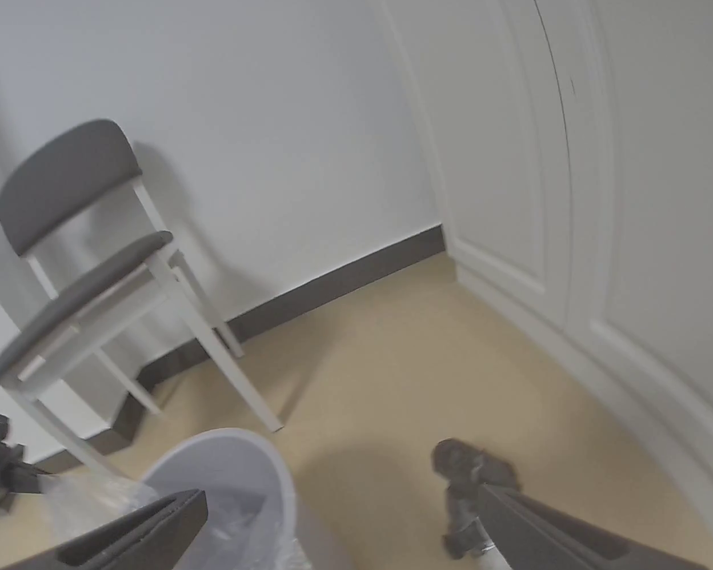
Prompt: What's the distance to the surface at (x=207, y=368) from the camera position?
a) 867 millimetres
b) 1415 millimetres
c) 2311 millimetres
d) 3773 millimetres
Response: a)

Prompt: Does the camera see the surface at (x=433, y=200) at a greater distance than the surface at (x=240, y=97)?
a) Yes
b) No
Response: a)

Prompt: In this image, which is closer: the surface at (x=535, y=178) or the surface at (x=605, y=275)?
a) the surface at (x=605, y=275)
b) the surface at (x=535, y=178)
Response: a)

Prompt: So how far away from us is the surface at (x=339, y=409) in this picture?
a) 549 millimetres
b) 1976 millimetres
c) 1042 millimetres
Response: a)

